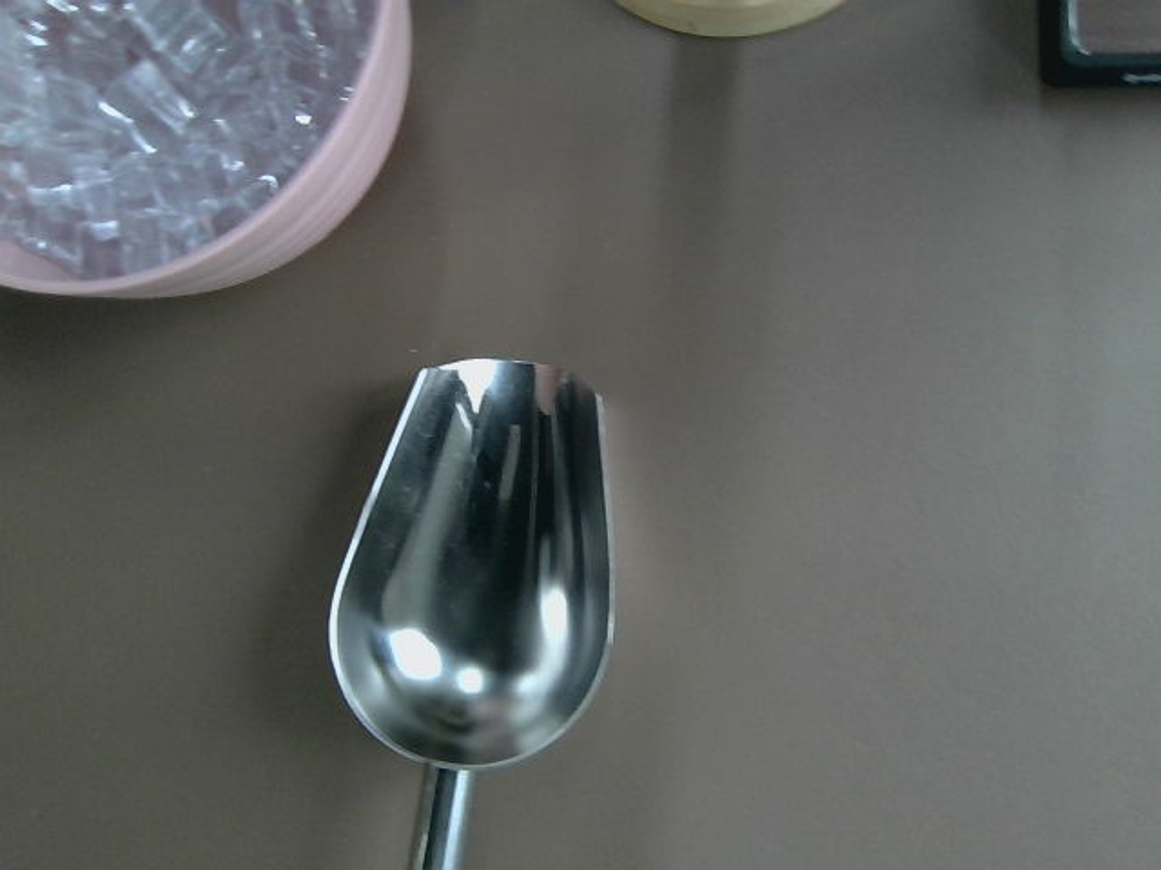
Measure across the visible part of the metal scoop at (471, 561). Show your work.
Real size ≈ 14.9 cm
Edge pixels: (471, 361), (471, 780)
Size in the image = 780 - 361 = 419 px
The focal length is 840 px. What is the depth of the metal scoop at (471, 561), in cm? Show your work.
Distance from the camera = focal length * real size / size in the image = 840 * 14.9 / 419 = 29.9 cm
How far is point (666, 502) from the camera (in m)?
0.32
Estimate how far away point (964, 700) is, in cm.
30.3
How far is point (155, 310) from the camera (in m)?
0.36
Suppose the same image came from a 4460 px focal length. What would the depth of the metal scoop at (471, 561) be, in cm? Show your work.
Distance from the camera = focal length * real size / size in the image = 4460 * 14.9 / 419 = 158.6 cm
